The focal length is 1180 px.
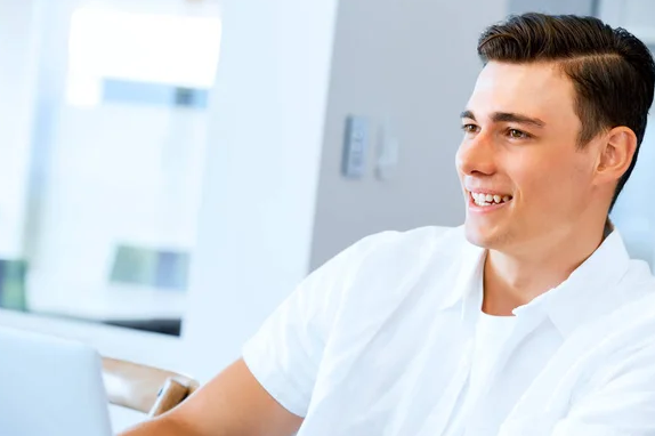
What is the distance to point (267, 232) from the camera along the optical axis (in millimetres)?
2506

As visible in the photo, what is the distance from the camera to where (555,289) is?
157 cm

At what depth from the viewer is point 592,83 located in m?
1.66

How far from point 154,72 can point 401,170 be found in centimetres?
71

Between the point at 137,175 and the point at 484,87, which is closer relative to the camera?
the point at 484,87

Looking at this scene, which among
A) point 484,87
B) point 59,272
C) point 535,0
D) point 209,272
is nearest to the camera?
point 484,87

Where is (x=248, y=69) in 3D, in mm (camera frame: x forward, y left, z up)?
(2552, 171, 321)

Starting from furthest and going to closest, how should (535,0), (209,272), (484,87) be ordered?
(535,0)
(209,272)
(484,87)

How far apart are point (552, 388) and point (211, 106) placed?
1.31 m

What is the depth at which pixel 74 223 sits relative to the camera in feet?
9.97

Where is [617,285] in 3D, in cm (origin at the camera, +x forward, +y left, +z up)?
(158, -39, -9)

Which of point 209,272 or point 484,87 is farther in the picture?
point 209,272

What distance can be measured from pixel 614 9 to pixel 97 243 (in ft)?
7.43

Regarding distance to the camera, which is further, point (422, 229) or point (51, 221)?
point (51, 221)

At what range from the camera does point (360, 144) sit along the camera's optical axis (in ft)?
8.25

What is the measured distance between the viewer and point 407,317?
169 centimetres

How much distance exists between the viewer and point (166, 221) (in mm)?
2966

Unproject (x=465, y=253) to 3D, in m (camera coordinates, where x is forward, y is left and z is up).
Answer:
(1.73, -0.20, -0.05)

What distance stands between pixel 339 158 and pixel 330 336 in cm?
84

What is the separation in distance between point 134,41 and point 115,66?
8 cm

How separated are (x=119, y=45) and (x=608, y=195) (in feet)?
5.41

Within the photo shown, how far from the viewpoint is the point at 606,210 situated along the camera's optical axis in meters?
1.71

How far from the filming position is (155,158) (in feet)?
9.75
